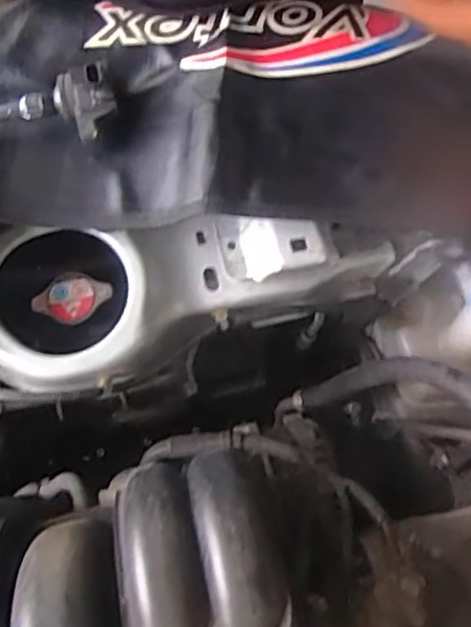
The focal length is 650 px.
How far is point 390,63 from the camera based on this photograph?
0.477 meters

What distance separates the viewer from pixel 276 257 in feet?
1.589

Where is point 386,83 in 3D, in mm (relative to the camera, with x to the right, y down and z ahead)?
(113, -174, 474)

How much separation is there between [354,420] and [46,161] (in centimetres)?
51.6

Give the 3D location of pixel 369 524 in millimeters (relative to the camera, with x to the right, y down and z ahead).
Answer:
(107, 168, 571)

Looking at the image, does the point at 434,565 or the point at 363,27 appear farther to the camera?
the point at 434,565

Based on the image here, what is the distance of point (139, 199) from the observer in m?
0.485

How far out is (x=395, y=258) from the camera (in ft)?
1.770

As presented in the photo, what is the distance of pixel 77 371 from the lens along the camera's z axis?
1.588 feet

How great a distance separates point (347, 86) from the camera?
0.477m

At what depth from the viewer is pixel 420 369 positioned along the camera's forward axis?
21.34 inches

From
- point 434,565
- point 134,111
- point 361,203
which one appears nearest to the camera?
point 361,203

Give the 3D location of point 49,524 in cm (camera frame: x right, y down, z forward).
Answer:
(-12.8, 14.1, 46.0)

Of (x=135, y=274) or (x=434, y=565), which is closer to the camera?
(x=135, y=274)

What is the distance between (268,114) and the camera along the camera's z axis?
0.469 m

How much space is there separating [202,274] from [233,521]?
0.654 feet

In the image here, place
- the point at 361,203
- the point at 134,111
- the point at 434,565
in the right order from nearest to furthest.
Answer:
the point at 361,203 → the point at 134,111 → the point at 434,565

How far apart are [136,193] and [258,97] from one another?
118 mm

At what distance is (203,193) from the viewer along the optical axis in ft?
1.485

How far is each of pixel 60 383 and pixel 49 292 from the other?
0.081 metres

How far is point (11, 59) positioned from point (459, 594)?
1.818 ft

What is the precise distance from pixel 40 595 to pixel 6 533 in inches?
2.65

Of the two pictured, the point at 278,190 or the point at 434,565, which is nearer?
the point at 278,190
